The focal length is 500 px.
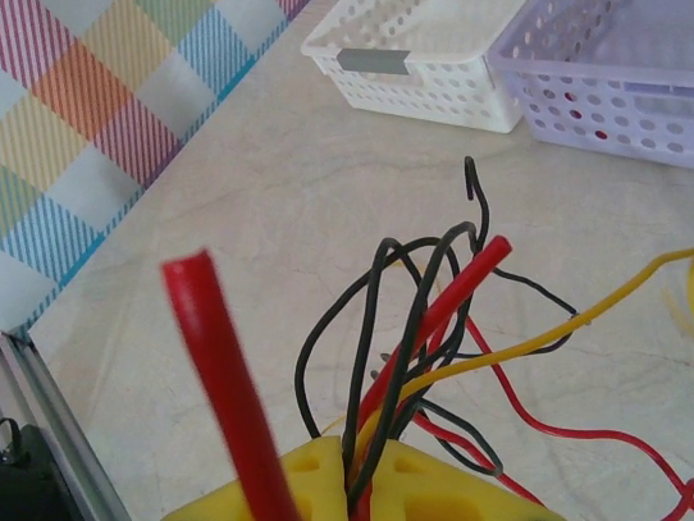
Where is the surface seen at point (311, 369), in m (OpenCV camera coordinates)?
(-0.026, 0.079, 0.363)

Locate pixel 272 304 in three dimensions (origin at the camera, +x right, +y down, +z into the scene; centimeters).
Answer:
(-6.3, 3.7, 42.3)

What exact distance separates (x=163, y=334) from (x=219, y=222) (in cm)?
13.2

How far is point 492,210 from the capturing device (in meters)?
0.361

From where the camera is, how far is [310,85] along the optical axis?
0.602 m

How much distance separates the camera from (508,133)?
0.394 meters

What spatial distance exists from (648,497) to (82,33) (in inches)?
28.43

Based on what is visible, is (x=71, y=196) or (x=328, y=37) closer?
(x=328, y=37)

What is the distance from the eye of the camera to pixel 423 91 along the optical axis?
40.1 centimetres

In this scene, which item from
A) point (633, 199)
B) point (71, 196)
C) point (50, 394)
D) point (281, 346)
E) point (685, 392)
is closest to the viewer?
point (685, 392)

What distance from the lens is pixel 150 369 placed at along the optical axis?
45.7 cm

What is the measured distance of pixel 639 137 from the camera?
11.79 inches

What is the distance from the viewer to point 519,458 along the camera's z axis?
0.851ft

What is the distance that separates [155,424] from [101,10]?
1.690 ft

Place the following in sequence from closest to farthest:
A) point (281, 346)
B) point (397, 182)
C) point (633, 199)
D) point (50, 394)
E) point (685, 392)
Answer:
point (685, 392) < point (633, 199) < point (281, 346) < point (397, 182) < point (50, 394)

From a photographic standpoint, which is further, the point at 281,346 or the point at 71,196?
the point at 71,196

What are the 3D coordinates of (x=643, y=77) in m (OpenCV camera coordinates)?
(0.149, -0.092, 0.254)

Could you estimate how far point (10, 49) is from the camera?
580mm

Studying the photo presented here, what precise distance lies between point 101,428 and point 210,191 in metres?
0.276

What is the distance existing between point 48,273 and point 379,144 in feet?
1.609

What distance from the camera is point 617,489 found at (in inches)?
9.07

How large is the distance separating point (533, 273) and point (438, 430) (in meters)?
0.116

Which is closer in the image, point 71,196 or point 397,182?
point 397,182
